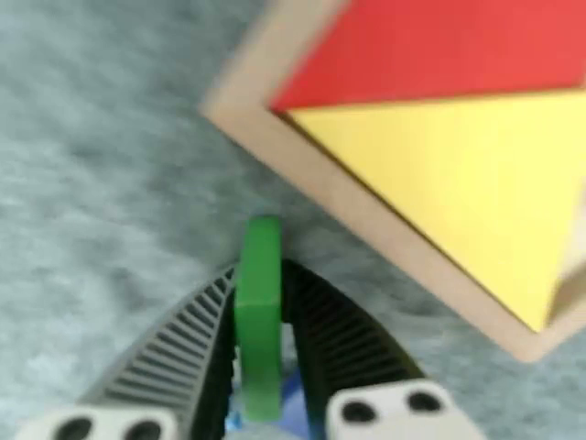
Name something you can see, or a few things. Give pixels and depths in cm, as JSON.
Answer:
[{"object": "square wooden tray", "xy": [366, 213], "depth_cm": 9.9}]

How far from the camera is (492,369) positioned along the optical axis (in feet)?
0.450

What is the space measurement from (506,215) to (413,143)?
3.1 centimetres

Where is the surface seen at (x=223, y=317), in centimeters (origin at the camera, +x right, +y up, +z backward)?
(-1.4, -2.5, -10.0)

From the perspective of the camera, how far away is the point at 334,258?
0.117 metres

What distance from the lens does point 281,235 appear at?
10.5 cm

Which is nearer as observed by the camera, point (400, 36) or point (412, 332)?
point (400, 36)

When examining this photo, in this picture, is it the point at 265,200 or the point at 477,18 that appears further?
the point at 265,200

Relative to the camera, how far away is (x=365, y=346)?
0.089 meters

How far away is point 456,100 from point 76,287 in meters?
0.112

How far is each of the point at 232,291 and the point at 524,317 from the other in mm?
81

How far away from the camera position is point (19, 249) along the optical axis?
0.381 ft

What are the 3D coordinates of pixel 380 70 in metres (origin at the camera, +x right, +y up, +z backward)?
(0.019, 0.028, -0.081)

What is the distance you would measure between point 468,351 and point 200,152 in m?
0.103

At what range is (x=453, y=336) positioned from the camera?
0.130m

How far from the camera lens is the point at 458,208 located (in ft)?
0.318

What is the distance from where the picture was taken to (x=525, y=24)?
7.7 cm

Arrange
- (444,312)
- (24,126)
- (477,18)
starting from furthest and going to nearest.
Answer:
(444,312) → (24,126) → (477,18)
